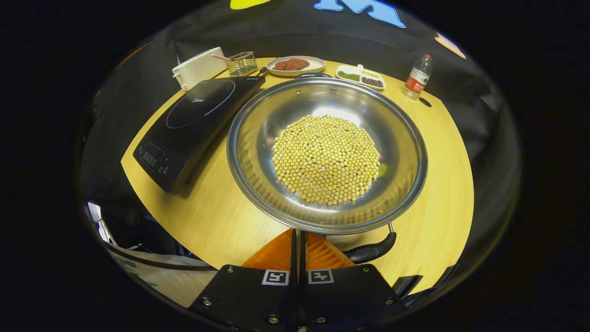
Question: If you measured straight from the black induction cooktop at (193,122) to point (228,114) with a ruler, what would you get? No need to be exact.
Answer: 8 centimeters

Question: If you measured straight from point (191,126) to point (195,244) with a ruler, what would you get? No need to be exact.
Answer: 24 centimeters

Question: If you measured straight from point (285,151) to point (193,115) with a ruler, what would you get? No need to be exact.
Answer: 23 centimeters

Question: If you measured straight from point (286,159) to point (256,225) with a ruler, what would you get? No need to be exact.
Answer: 12 centimeters

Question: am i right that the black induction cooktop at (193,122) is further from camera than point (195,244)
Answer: yes

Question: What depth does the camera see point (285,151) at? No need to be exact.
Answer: 21 centimeters

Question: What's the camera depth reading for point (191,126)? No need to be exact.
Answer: 23 centimeters

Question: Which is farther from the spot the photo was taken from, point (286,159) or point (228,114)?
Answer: point (228,114)

